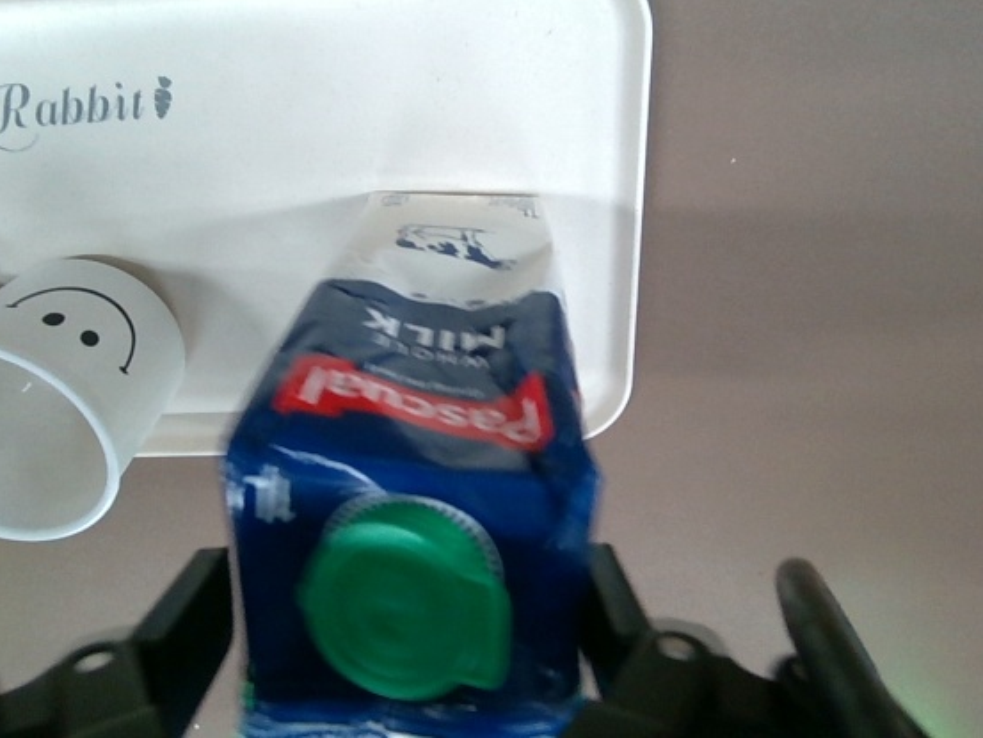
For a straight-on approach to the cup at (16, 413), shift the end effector 17.6 centimeters to the left and 0.1 centimeters up.
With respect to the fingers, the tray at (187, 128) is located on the left.
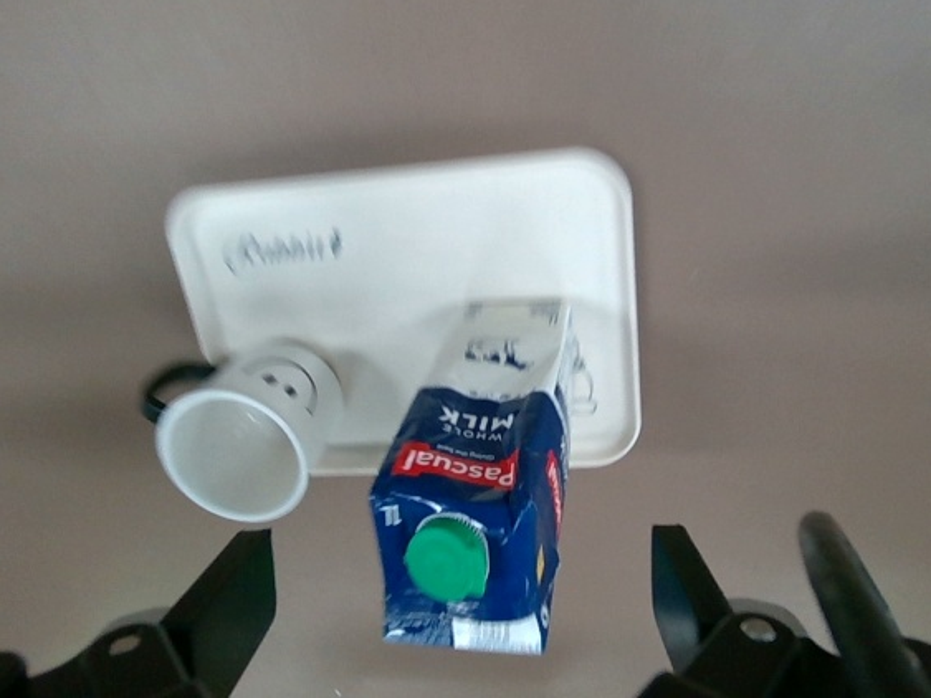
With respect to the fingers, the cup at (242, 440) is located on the left.
